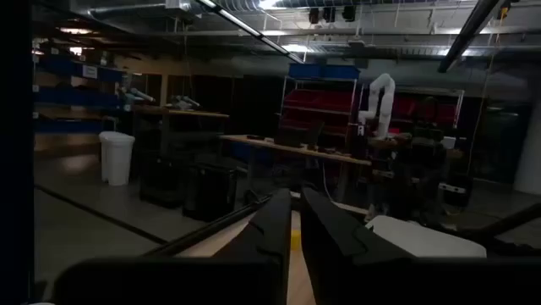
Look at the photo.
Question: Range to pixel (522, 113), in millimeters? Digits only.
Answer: 4030

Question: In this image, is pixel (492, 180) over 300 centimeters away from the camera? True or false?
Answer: true

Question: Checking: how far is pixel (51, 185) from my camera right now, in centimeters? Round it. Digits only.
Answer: 308

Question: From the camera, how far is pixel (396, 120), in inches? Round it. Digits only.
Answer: 135

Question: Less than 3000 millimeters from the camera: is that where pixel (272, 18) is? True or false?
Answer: false

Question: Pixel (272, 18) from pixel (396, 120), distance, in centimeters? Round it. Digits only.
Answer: 245

